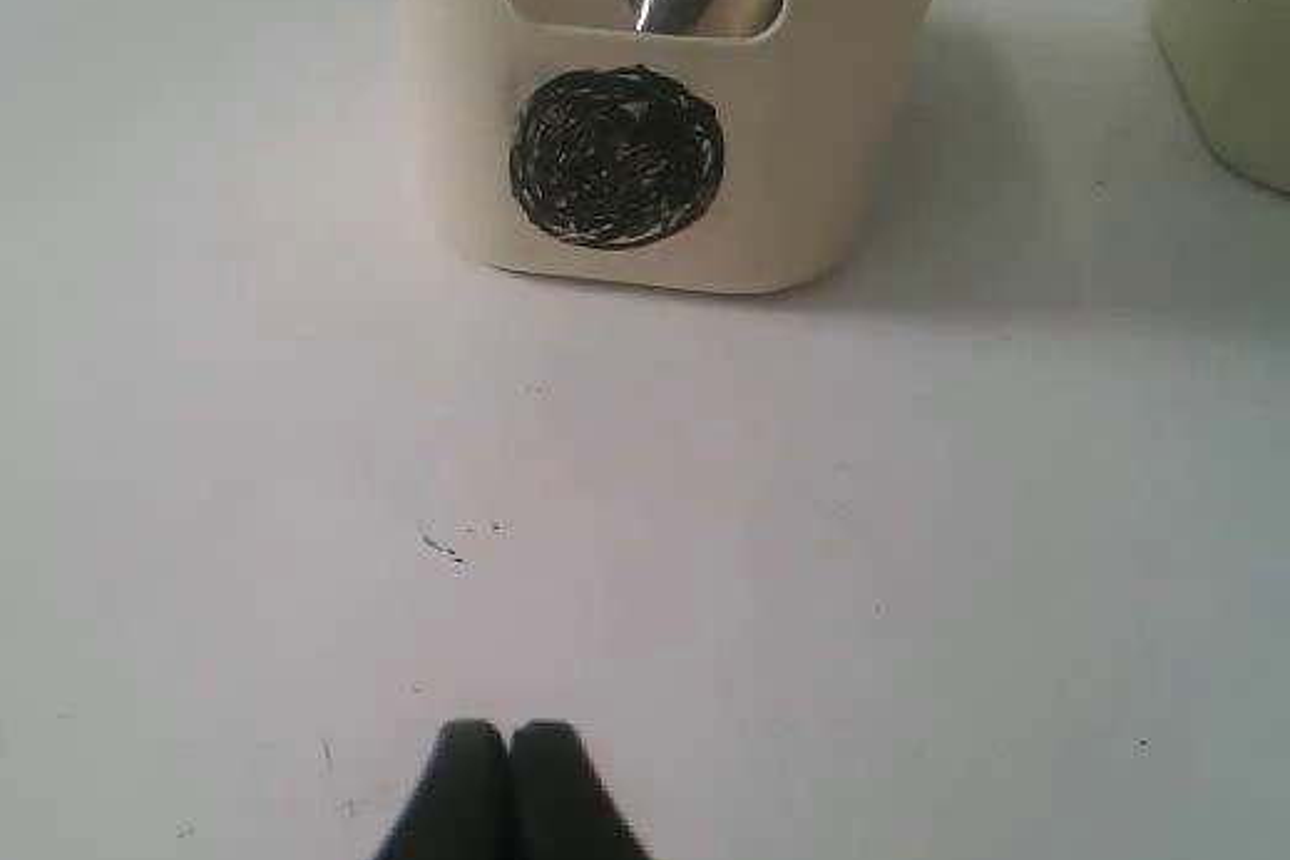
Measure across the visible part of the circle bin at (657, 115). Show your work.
Actual size ≈ 14.7 cm
Edge pixels: (423, 118), (891, 118)
Apparent size = 891 - 423 = 468 px
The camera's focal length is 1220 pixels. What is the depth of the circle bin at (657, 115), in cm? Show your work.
Distance = focal length · actual size / apparent size = 1220 · 14.7 / 468 = 38.3 cm
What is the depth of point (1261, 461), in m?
0.37
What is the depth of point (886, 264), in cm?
44.4
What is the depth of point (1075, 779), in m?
0.28
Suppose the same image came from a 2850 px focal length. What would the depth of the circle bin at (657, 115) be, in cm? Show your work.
Distance = focal length · actual size / apparent size = 2850 · 14.7 / 468 = 89.5 cm
